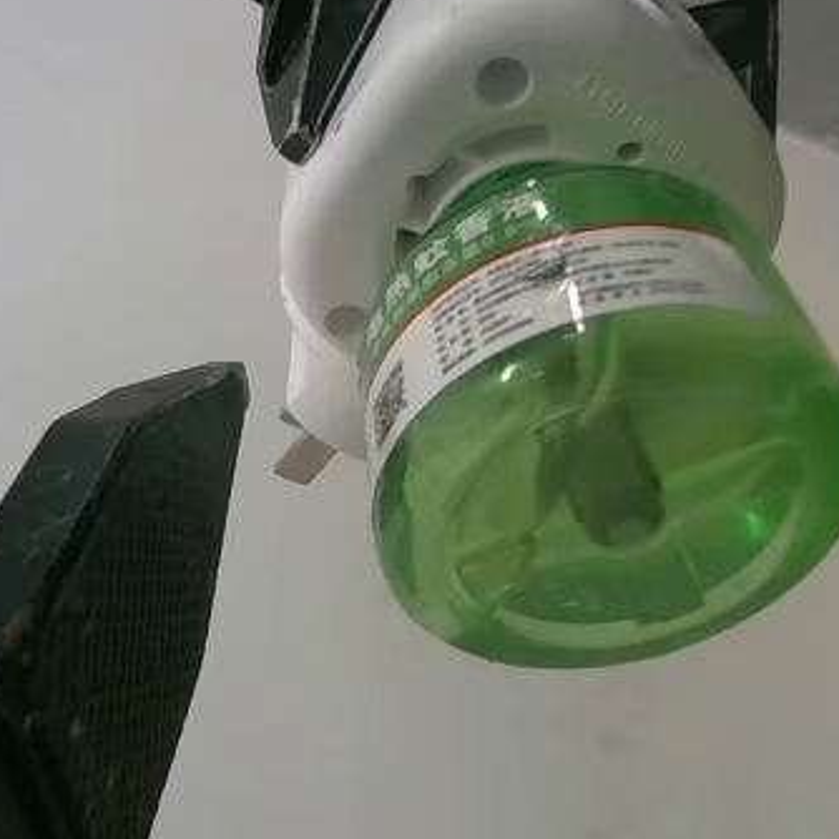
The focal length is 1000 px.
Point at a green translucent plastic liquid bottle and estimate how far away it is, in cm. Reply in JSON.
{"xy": [523, 440], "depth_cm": 9.0}
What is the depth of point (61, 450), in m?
0.073
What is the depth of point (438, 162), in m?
0.116
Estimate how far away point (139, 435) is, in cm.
7.5
